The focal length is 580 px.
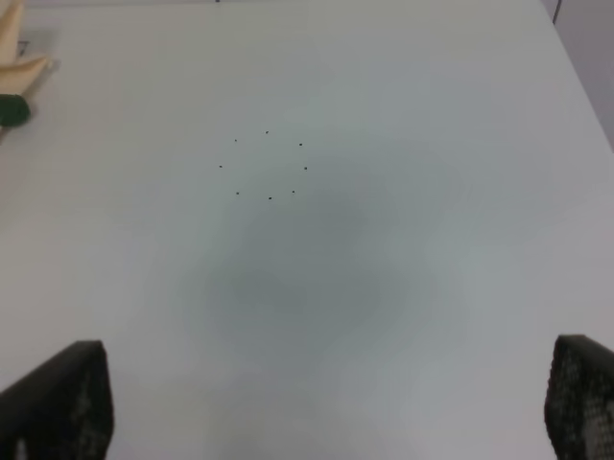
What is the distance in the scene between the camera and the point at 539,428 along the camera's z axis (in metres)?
0.373

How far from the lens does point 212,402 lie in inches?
15.15

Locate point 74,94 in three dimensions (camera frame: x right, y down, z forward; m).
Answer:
(-0.234, -0.136, 0.589)

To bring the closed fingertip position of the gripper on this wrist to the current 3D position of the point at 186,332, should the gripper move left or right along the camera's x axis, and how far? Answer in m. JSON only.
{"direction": "left", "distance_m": 0.090}

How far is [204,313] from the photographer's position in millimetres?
427

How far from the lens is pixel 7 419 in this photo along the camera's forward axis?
90 mm

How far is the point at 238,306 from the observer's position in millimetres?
431

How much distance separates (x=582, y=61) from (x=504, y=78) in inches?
4.92

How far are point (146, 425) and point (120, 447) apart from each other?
0.064 ft

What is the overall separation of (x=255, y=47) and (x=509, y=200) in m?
0.321

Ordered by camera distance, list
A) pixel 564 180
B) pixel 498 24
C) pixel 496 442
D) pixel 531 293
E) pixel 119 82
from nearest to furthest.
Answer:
pixel 496 442, pixel 531 293, pixel 564 180, pixel 119 82, pixel 498 24

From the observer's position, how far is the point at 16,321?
1.390 feet

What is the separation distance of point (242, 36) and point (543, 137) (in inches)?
13.24

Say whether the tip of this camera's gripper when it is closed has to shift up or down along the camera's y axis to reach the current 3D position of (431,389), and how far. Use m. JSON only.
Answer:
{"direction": "down", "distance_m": 0.076}

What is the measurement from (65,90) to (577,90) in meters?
0.512

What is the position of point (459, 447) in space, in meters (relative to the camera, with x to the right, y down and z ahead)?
(0.093, 0.135, 0.367)

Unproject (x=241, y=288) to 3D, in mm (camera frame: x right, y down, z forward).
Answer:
(-51, 44, 441)

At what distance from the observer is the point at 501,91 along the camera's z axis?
58.8cm

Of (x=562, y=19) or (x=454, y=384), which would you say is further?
(x=562, y=19)

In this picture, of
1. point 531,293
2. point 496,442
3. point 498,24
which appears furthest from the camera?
point 498,24

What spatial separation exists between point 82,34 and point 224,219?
0.324m

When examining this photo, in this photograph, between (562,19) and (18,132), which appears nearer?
(18,132)

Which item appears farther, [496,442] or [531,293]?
[531,293]

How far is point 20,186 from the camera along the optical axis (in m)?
0.508

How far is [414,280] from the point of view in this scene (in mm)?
445

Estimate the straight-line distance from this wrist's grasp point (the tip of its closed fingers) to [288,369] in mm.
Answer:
287

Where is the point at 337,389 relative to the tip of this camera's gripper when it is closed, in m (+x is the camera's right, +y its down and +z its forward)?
(0.016, 0.076, 0.270)
